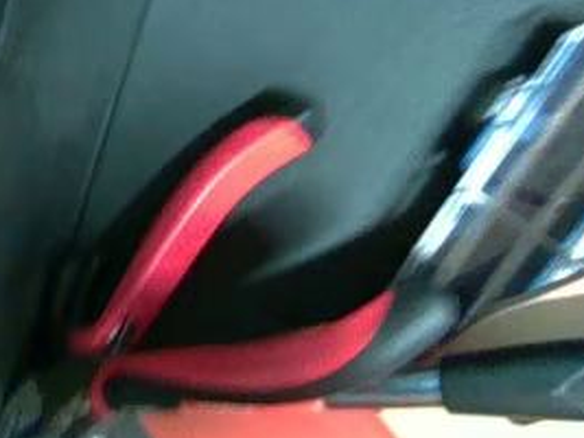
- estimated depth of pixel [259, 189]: 7.3 in
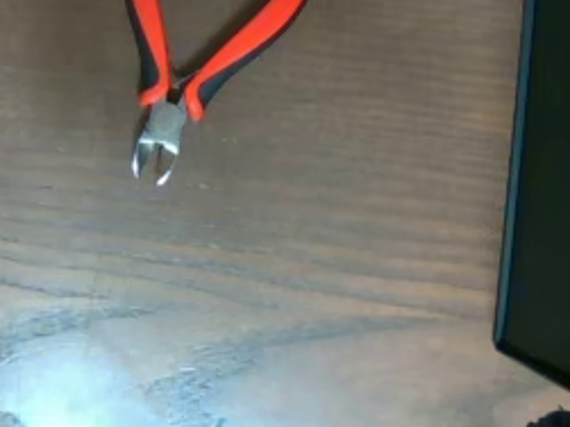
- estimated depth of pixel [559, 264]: 10.4 in
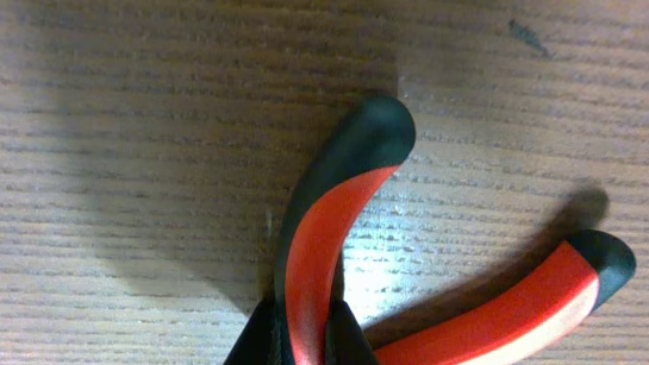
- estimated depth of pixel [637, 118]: 3.2 in
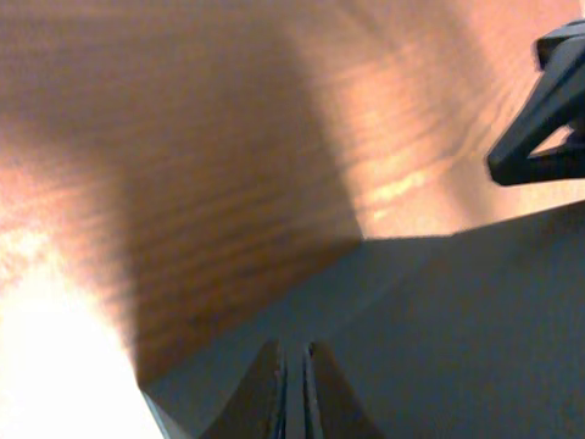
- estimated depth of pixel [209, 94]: 10.3 in
